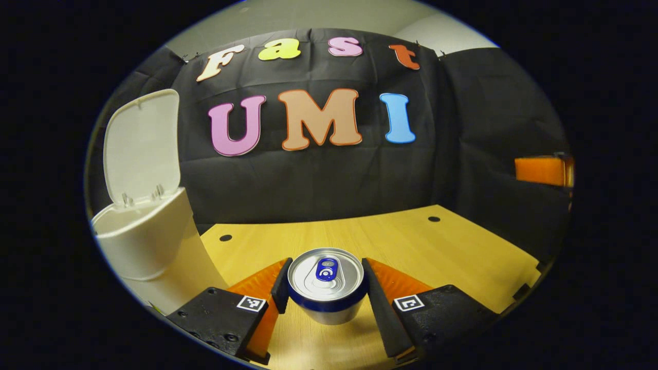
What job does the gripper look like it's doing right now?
It seems to be holding a can, possibly to drop it into the open bin.

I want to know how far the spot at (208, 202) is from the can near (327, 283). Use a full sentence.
The Euclidean distance from the spot at (208, 202) to the can near (327, 283) measures 32.3 in.

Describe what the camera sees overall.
A fisheye view shows a gripper with orange and black fingers around a drink can, above a light wooden table. A white bin with its lid up stands on the left. Colourful letters are fixed to a black fabric backdrop behind the table.

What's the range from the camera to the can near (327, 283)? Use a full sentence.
The camera's distance to the can near (327, 283) comes out to 4.2 in.

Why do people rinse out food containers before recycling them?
Rinsing removes leftover food that can smell, attract pests or contaminate other recyclables.

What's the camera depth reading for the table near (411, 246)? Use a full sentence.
The table near (411, 246) lies at roughly 15.7 in from the camera.

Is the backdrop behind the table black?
Yes, it's black.

